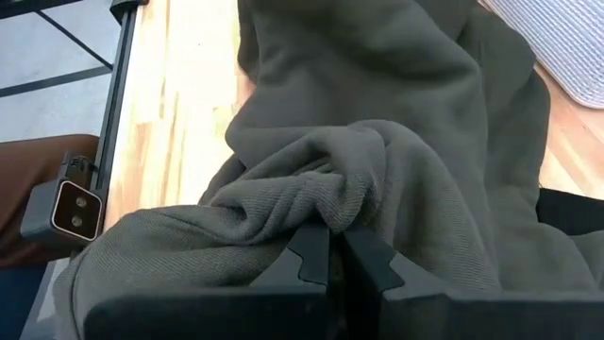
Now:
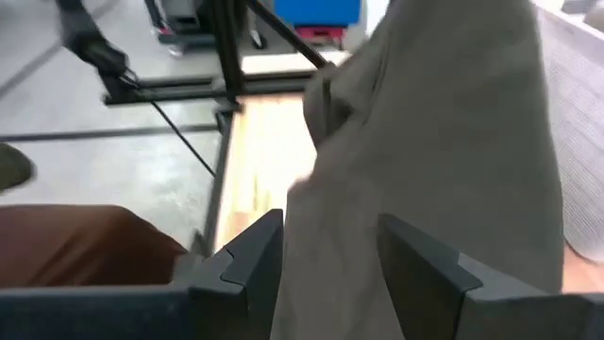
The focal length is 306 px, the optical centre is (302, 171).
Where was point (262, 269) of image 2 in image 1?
on the gripper
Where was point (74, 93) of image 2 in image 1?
[2, 40]
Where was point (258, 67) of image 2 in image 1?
out of view
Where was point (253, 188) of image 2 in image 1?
[158, 92]
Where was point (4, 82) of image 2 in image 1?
out of view
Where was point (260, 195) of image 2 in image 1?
[167, 99]
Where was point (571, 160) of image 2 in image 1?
out of view
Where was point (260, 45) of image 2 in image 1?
out of view
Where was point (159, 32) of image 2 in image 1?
out of view
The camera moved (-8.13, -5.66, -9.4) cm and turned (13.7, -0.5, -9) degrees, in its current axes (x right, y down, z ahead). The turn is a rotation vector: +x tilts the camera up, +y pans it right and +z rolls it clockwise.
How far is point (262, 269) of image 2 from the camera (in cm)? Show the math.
Same point in image 1: it moves with the camera, so can't triangulate
Estimated depth ≈ 7.0 cm
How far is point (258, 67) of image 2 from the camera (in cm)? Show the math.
Same point in image 1: out of view, so can't triangulate
Estimated depth ≈ 75.1 cm
